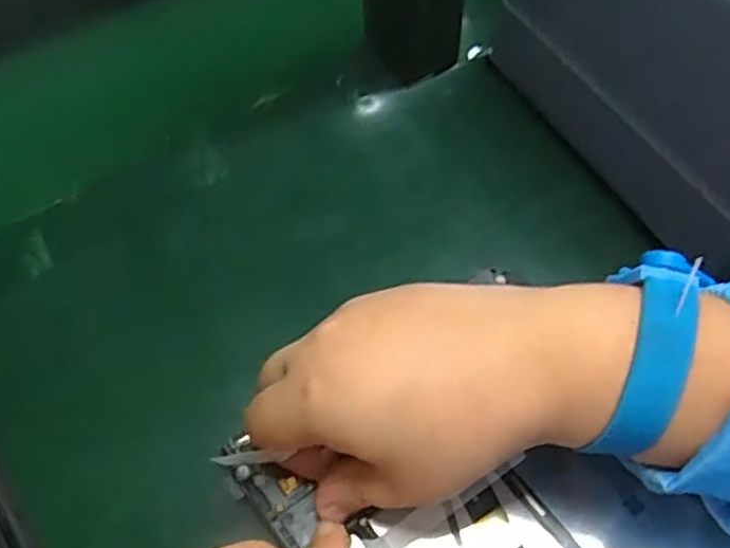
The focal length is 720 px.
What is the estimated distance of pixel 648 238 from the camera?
367 mm

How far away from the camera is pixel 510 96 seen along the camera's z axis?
1.402 feet

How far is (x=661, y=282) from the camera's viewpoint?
24.1cm

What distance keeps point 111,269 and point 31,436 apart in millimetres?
94

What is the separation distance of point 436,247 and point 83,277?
0.174 metres

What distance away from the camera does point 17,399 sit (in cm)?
31.8

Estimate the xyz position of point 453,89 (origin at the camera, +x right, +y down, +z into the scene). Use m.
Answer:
(0.054, -0.107, 0.437)

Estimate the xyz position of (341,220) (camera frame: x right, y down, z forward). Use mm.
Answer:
(-10, -27, 387)

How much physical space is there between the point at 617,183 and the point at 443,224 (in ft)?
0.312

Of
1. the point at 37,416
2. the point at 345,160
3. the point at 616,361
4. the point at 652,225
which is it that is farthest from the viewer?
the point at 345,160

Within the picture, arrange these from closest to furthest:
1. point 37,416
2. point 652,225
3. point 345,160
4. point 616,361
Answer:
point 616,361 → point 37,416 → point 652,225 → point 345,160

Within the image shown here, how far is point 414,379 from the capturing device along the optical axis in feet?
0.760

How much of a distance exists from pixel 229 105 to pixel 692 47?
249mm

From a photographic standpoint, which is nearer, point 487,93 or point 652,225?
point 652,225

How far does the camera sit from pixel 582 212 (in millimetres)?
379

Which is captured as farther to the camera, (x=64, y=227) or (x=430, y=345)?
(x=64, y=227)

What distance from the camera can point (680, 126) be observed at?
0.322 meters

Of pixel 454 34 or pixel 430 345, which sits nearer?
pixel 430 345

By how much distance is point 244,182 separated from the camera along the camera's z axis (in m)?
0.400

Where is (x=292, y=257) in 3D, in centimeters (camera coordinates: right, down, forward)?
(-3.6, -0.7, 37.6)

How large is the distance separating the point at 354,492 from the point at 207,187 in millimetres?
199

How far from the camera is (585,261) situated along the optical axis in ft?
1.188

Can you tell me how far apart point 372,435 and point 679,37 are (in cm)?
21.3
